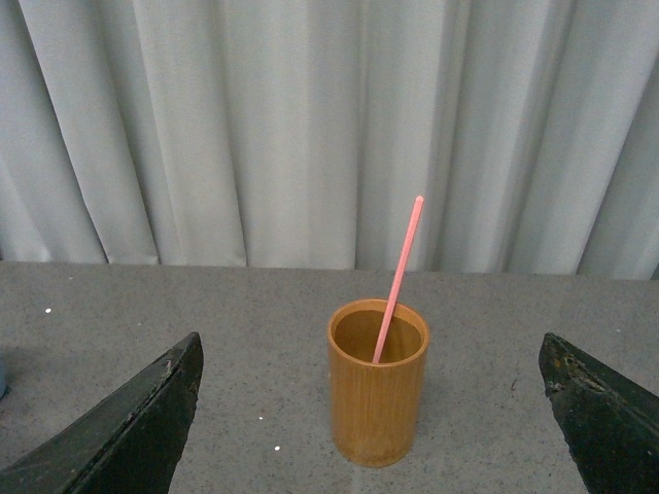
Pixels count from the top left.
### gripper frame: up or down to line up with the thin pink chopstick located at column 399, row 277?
Down

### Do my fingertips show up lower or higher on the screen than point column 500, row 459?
Higher

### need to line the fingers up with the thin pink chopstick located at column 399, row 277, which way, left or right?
Right

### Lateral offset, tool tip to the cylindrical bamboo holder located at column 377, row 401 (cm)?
Right: 2.9 centimetres

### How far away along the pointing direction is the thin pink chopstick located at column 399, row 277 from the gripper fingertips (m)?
0.221 metres

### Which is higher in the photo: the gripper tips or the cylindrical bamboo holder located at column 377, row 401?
The gripper tips

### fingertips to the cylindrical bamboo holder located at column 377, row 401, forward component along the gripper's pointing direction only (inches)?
5.7 inches

